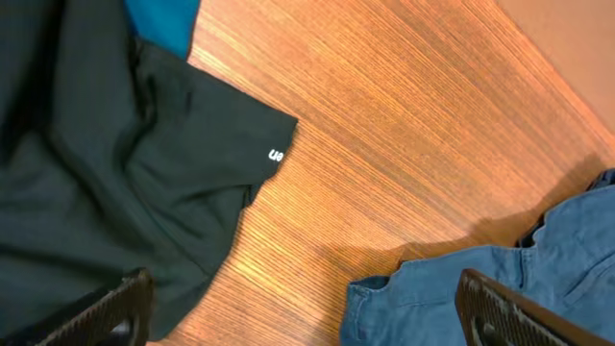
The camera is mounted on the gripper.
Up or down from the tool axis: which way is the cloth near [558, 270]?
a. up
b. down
b.
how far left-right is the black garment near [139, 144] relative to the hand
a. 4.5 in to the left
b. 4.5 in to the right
a.
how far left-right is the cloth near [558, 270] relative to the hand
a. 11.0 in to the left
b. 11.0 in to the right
b.
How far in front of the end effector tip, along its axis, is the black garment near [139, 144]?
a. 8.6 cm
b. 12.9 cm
b.
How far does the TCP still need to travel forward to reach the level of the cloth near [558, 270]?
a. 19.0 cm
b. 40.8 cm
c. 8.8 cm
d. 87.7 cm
a.
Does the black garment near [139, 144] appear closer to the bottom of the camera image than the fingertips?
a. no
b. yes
a.
